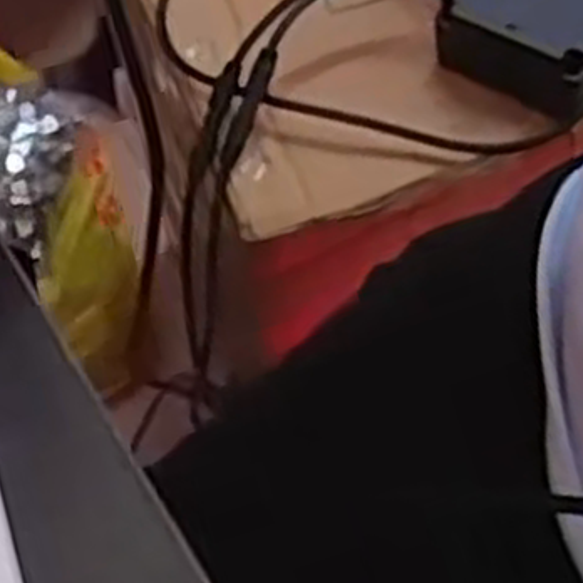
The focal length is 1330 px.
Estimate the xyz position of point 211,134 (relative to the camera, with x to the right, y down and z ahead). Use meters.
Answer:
(-0.038, -0.075, 0.634)

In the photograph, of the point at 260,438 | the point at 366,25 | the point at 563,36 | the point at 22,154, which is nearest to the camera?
the point at 260,438

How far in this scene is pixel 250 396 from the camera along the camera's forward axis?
528 millimetres

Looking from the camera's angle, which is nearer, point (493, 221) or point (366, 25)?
point (493, 221)

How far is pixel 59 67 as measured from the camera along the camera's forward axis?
126.5 cm

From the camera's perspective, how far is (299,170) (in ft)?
2.099

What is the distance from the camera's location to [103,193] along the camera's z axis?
1092mm

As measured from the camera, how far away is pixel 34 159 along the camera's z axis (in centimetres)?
105.2

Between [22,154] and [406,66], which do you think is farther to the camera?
[22,154]

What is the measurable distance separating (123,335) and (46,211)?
0.386 ft

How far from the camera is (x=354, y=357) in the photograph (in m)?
0.532

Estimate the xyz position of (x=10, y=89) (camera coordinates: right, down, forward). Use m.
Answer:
(-0.228, -0.164, 1.072)

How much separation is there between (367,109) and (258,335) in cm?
12.5

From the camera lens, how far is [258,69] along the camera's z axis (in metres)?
0.631

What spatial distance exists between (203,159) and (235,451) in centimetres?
17.1

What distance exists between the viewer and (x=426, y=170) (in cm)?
63.4

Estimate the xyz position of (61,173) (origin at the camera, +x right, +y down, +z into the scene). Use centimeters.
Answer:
(-18.6, -9.6, 106.9)

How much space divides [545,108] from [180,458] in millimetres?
250

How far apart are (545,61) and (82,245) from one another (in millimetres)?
547

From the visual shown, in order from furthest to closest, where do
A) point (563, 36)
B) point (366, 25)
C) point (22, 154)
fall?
point (22, 154) → point (366, 25) → point (563, 36)

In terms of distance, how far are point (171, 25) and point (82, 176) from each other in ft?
1.375

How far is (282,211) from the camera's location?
2.056ft
